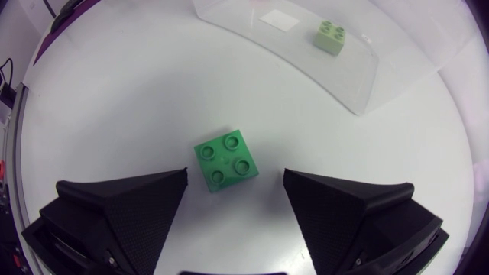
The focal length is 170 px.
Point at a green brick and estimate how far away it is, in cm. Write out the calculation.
Location: (225, 159)
Edge pixels: (201, 170), (249, 151)
Span in the image = sqrt((249 - 201)**2 + (170 - 151)**2) = 52 px
Physical span ~ 3.1 cm
Depth = focal length * physical span / span in the image = 170 * 3.1 / 52 = 10.1 cm
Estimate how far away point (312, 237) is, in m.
0.071
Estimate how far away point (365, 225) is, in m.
0.039
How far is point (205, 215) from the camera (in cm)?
10.8
